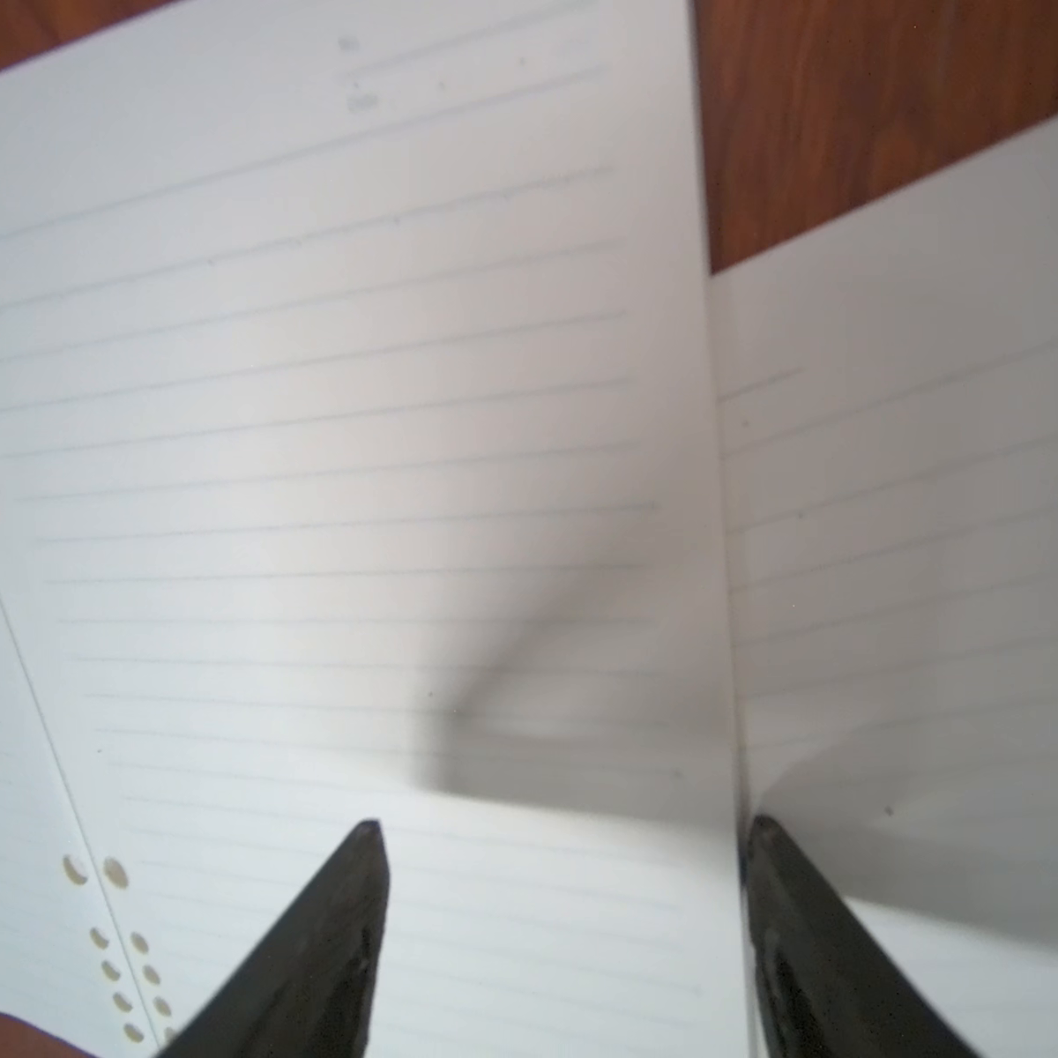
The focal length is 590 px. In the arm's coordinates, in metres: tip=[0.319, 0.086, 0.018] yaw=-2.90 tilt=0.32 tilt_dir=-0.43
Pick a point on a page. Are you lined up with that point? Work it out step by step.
Page: pixel (301, 255)
Spot straight below the gripper: (595, 829)
Error right in the picture: about -0.046 m
Error up in the picture: about 0.086 m
Picture right, in the arm's axes = (cos(yaw), sin(yaw)) = (cos(-2.90), sin(-2.90)) = (-0.971, -0.239)
Picture up, in the arm's axes = (-sin(yaw), cos(yaw)) = (0.239, -0.971)
Move = error right * picture right + error up * picture up = -0.046 * (-0.971, -0.239) + 0.086 * (0.239, -0.971) = (0.065, -0.073) m
Goal = tip + move = (0.319, 0.086) + (0.065, -0.073) = (0.384, 0.013) m
Distance to move = sqrt(0.065^2 + (-0.073)^2) = 0.098 m
Lined up (within 0.02 m)? 0.098 >= 0.02, so no
